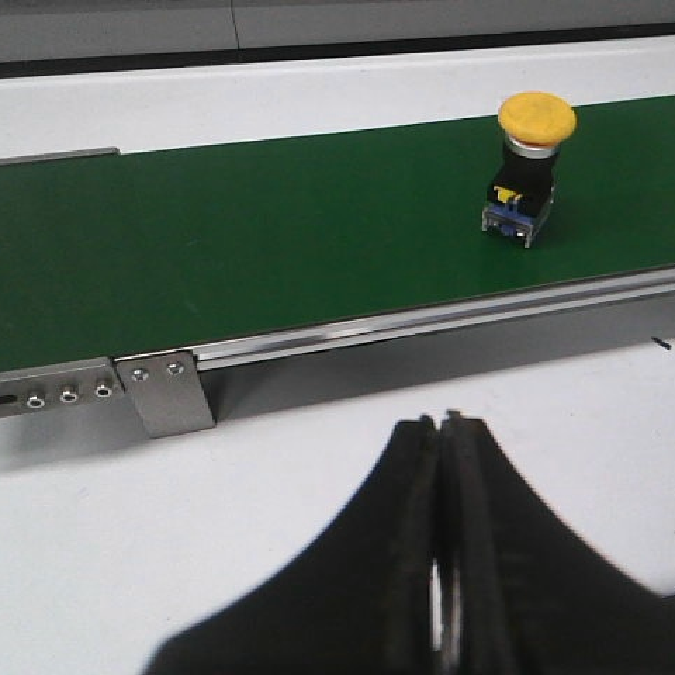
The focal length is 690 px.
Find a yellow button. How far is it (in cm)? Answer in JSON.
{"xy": [536, 118], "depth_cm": 33.2}
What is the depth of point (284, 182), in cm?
40.5
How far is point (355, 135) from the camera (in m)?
0.437
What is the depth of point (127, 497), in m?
0.350
